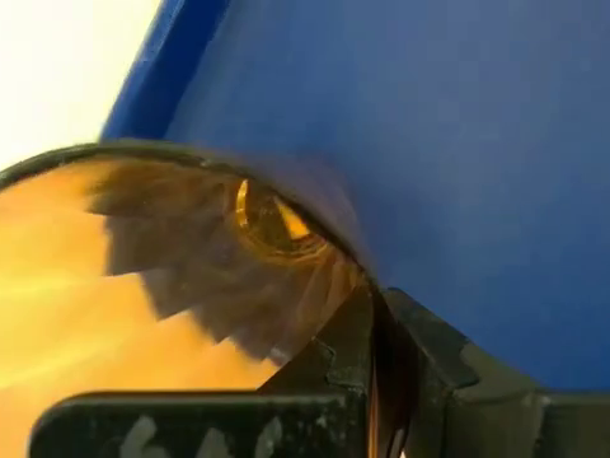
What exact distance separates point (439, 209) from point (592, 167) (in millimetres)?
88

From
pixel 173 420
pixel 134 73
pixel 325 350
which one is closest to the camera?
pixel 173 420

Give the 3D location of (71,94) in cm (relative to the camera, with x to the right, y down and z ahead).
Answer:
(-12.1, -7.0, 22.6)

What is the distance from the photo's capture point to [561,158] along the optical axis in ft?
0.70

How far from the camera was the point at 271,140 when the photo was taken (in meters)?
0.22

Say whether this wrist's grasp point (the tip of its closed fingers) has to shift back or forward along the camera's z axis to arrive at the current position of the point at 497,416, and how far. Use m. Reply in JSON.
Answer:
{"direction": "back", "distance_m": 0.067}

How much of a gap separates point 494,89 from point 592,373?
0.588ft

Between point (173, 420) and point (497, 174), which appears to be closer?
point (173, 420)

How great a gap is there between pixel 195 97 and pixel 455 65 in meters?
0.14

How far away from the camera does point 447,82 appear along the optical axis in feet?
0.70

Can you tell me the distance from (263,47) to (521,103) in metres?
0.14

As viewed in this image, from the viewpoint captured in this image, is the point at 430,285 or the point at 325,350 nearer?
the point at 325,350

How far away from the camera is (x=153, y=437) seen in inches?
1.47

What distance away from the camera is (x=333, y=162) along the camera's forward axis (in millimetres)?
223

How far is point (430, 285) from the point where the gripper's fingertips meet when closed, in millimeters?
133

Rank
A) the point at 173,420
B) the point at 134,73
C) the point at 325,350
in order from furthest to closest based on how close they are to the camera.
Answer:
the point at 134,73 → the point at 325,350 → the point at 173,420

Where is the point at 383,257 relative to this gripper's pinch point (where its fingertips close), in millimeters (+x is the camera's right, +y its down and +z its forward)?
(25, -4, 121)

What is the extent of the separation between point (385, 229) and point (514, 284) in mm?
83

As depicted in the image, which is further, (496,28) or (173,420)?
(496,28)

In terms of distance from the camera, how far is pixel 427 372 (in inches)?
2.50

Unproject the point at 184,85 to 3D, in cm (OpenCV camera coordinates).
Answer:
(-6.2, -7.4, 22.0)

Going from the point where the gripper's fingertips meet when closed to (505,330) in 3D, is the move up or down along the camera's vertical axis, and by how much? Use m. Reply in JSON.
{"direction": "down", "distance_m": 0.040}

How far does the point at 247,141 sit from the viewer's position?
0.23m

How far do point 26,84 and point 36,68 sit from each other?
0.01m

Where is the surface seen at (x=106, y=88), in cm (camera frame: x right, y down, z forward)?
(-10.3, -7.3, 22.4)

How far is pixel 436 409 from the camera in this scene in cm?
6.0

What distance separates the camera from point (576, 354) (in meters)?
0.23
